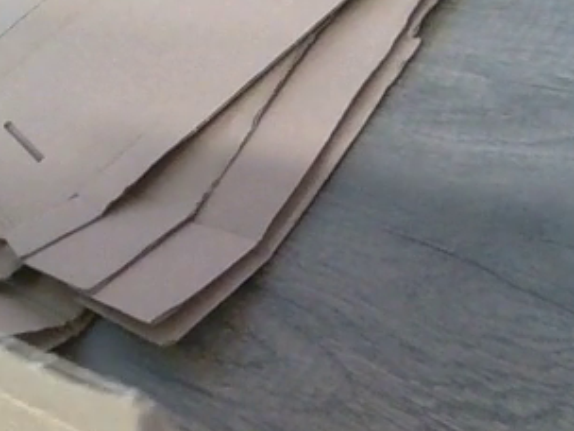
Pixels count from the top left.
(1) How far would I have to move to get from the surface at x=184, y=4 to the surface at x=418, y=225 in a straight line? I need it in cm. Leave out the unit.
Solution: 20.3
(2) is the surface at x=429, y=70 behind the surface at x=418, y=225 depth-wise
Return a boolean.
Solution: True
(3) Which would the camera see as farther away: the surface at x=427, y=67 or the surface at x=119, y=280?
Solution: surface at x=427, y=67
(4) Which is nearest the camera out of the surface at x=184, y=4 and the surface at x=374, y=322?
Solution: surface at x=374, y=322
